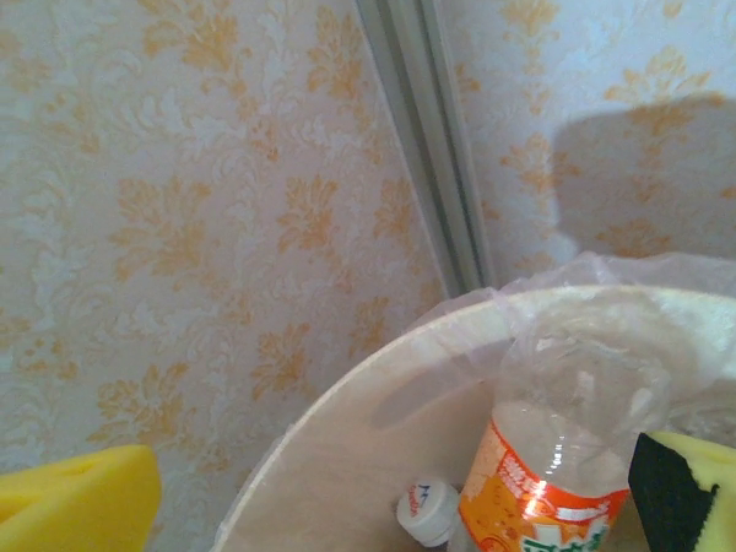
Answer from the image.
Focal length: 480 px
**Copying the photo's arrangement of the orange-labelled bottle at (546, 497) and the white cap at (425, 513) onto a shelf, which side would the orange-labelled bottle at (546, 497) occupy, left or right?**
Right

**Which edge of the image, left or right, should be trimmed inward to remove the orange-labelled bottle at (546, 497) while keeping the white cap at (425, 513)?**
Right

